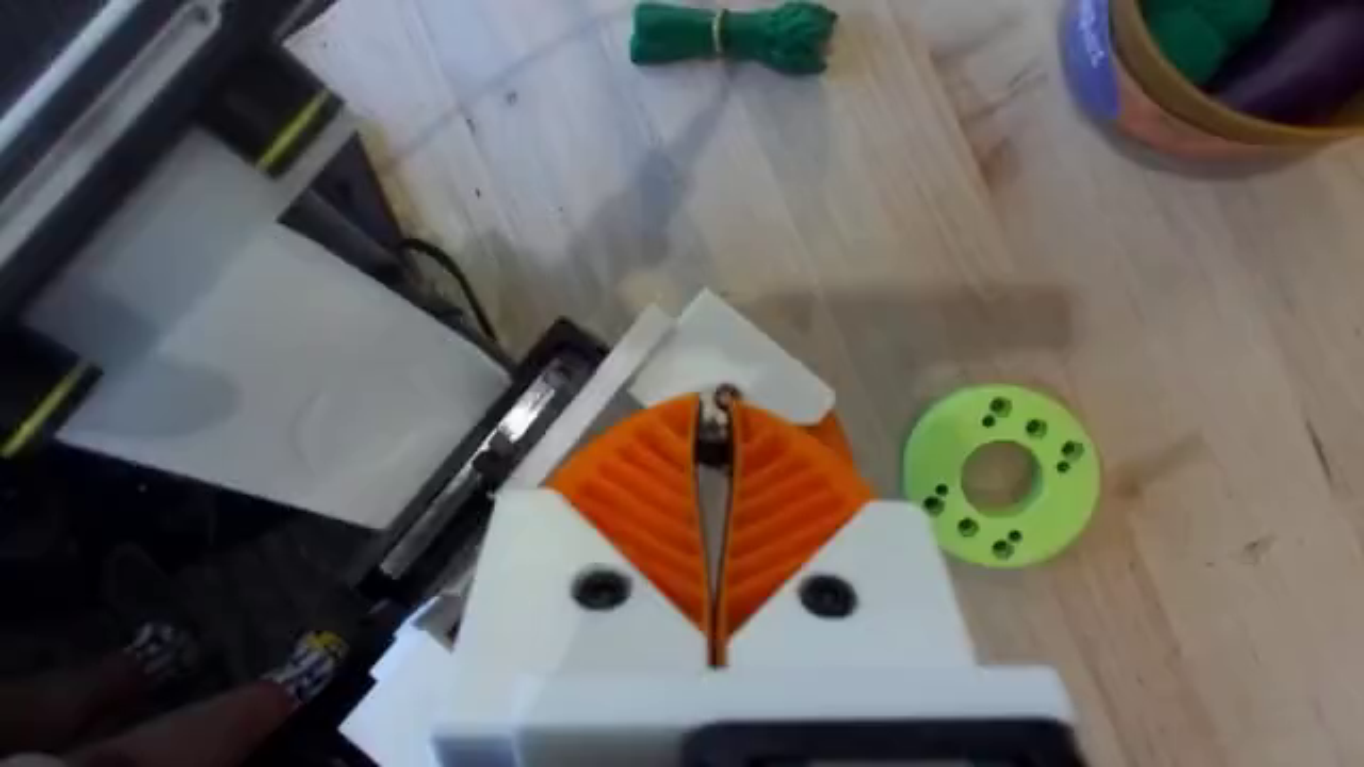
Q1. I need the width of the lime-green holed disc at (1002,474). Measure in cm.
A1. Roughly 8.9 cm.

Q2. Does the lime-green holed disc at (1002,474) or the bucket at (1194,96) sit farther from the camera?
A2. The lime-green holed disc is farther.

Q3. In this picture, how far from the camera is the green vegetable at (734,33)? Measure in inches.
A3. 14.8 in from the camera.

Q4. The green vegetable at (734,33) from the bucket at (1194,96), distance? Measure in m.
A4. Somewhere around 0.197 m.

